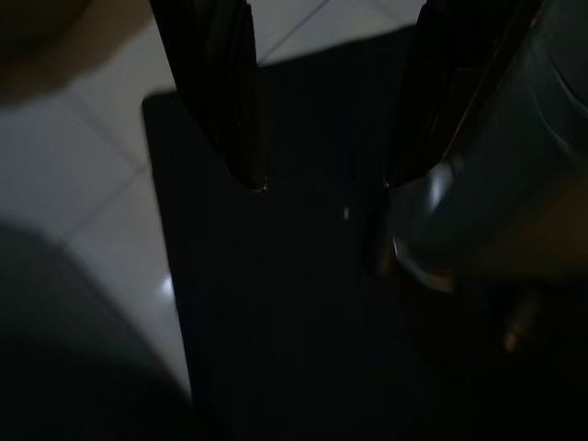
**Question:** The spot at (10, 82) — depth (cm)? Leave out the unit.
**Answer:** 81.8

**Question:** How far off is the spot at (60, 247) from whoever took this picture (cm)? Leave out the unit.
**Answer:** 69.5

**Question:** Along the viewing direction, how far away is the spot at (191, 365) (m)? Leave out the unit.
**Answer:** 0.603

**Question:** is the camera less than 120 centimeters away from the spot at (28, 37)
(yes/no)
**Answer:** Yes.

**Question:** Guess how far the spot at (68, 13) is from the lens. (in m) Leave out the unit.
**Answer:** 0.833

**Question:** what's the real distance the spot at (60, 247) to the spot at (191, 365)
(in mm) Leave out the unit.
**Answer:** 353

